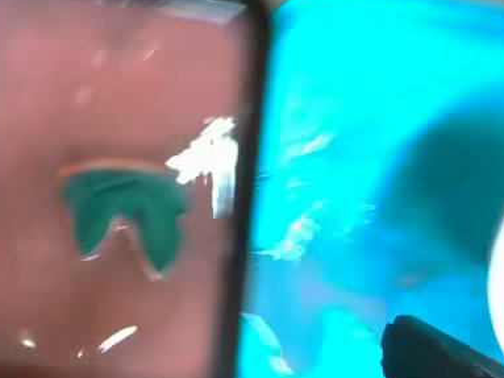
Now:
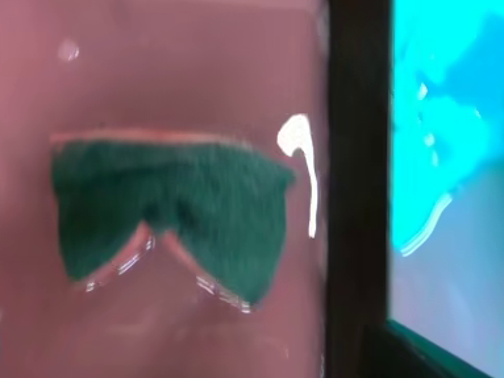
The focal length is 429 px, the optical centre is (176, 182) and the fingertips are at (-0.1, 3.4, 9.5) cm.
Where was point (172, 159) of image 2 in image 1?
[134, 179]
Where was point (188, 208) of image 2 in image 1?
[141, 208]
